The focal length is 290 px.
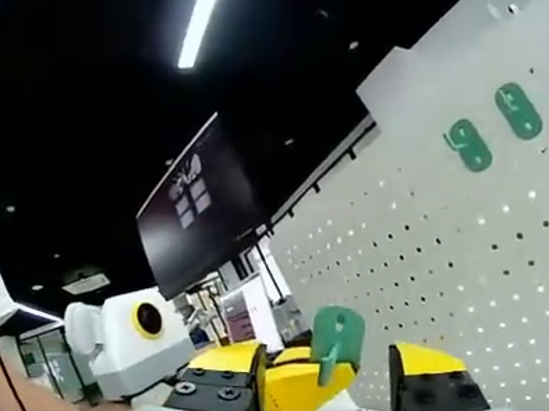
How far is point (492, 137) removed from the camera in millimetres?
176

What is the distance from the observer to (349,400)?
1.662 ft

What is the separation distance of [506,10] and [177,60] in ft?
7.665

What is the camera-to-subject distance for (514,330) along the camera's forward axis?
18.3 centimetres

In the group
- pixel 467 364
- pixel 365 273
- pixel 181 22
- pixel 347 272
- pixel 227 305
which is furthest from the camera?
pixel 181 22

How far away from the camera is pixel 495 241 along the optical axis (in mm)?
192

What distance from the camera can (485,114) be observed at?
0.176 m

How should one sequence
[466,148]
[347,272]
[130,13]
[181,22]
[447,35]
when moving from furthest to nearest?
1. [447,35]
2. [181,22]
3. [130,13]
4. [347,272]
5. [466,148]

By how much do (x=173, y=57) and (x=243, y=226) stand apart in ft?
6.673

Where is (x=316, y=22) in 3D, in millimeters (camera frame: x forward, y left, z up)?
(2275, -322, 1648)

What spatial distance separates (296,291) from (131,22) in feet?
7.270

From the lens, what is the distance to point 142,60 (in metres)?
2.026

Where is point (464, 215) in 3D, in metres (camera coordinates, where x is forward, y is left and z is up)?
(0.213, -0.160, -0.008)

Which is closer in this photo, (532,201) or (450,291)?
(532,201)

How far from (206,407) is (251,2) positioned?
2568 mm

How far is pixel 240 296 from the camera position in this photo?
896 millimetres

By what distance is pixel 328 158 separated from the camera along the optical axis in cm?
411.8

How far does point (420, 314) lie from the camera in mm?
279

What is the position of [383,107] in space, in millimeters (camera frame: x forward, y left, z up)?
(2819, -1120, 1034)

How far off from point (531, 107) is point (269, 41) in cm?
264.7

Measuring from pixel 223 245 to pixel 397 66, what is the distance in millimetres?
2763

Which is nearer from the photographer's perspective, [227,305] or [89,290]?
[227,305]

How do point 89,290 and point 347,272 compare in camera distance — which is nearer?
point 347,272
